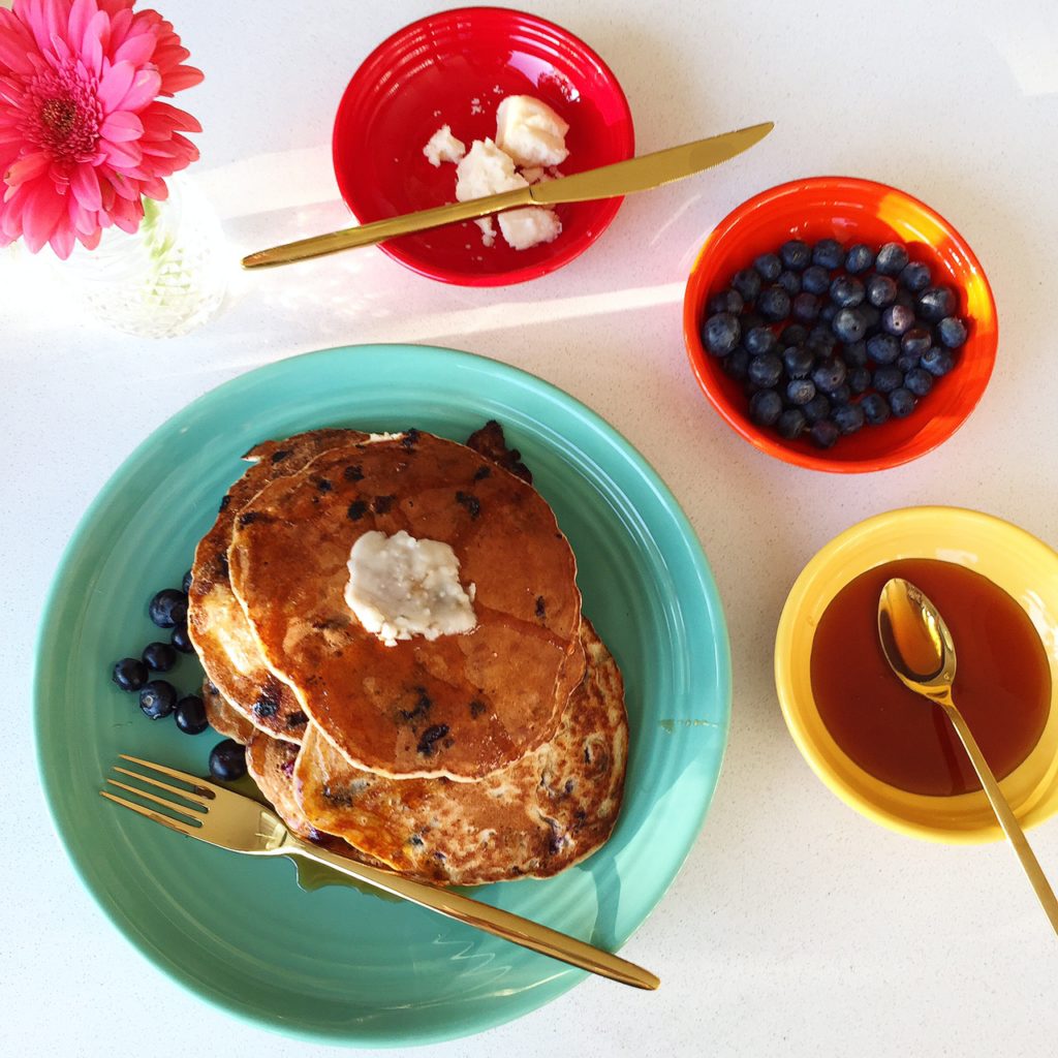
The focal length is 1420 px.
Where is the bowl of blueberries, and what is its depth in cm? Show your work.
Location: (840, 324)
Endpoints: (692, 270), (988, 378)
Size in pixels = sqrt((988 - 692)^2 + (378 - 270)^2) = 315 px
Physical size: about 12.0 cm
Distance = focal length * physical size / size in pixels = 1420 * 12.0 / 315 = 54.1 cm
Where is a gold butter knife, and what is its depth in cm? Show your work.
Location: (534, 193)
Endpoints: (243, 266), (772, 126)
Size in pixels = sqrt((772 - 243)^2 + (266 - 126)^2) = 547 px
Physical size: about 20.4 cm
Distance = focal length * physical size / size in pixels = 1420 * 20.4 / 547 = 53.0 cm
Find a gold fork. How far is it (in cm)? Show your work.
Location: (273, 838)
Endpoints: (107, 779), (658, 982)
Size in pixels = sqrt((658 - 107)^2 + (982 - 779)^2) = 587 px
Physical size: about 21.5 cm
Distance = focal length * physical size / size in pixels = 1420 * 21.5 / 587 = 52.0 cm
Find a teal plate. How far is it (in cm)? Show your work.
Location: (347, 927)
Endpoints: (135, 942), (638, 456)
Size in pixels = sqrt((638 - 135)^2 + (942 - 456)^2) = 699 px
Physical size: about 26.3 cm
Distance = focal length * physical size / size in pixels = 1420 * 26.3 / 699 = 53.4 cm
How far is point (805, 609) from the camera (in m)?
0.53
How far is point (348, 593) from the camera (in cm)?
48.1
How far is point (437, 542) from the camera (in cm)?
49.2
